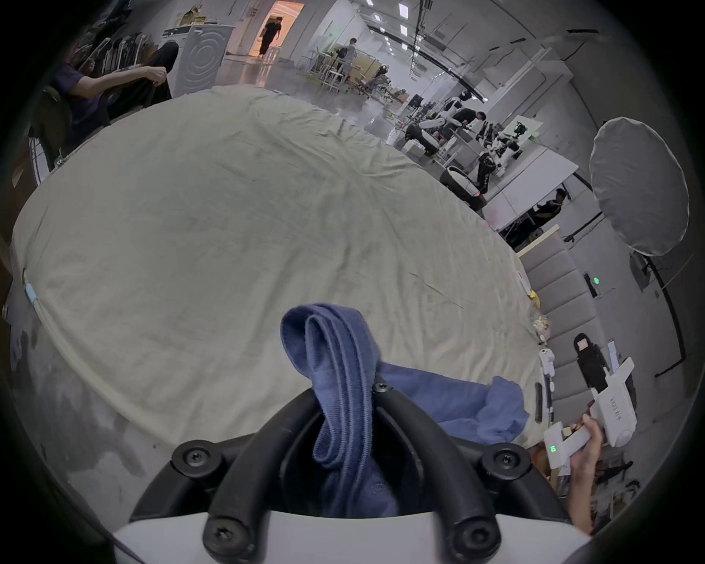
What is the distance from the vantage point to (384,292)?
0.358 meters

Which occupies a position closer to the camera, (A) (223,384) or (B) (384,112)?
(A) (223,384)

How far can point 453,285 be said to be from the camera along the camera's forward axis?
49.2 centimetres

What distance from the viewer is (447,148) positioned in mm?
3570

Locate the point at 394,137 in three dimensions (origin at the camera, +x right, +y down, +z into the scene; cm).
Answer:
(74.3, -256.4, 308.8)

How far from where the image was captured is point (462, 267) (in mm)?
573

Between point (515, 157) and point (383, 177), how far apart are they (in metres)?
2.670

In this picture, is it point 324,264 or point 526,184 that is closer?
point 324,264

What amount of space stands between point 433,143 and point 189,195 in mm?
4122

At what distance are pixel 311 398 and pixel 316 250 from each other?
0.271m

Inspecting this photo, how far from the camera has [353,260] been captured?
1.172ft

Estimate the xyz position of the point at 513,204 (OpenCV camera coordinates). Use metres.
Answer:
(2.366, -1.149, 2.351)

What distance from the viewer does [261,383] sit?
0.202 metres

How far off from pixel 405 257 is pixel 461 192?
2585mm

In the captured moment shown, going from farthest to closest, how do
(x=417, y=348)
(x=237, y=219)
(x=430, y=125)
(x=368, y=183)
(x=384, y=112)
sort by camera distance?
1. (x=384, y=112)
2. (x=430, y=125)
3. (x=368, y=183)
4. (x=417, y=348)
5. (x=237, y=219)

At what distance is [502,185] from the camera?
2.762 meters

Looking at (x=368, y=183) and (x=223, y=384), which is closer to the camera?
(x=223, y=384)

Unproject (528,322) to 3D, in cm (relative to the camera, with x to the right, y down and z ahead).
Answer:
(79.8, 18.2, 71.8)

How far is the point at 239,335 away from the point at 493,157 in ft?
9.911

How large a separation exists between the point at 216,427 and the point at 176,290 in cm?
16.3

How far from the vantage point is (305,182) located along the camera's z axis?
0.402 meters

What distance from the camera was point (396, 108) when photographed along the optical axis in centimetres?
453.8

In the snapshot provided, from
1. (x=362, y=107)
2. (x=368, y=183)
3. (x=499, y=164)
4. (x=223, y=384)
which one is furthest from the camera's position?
(x=362, y=107)
